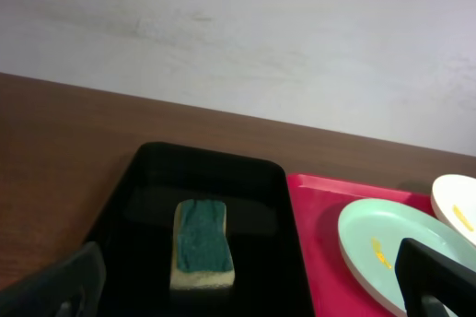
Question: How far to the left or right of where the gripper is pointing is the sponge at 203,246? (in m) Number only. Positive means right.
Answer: -0.045

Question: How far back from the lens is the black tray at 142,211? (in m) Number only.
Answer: 0.328

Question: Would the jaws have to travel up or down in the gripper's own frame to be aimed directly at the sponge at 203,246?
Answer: down

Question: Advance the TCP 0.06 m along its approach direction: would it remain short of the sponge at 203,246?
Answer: yes

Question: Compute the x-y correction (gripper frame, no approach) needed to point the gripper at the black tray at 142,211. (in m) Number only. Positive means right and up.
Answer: -0.121, -0.131

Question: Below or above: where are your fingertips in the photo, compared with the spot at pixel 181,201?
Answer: below

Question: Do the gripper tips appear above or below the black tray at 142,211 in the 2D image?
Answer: below

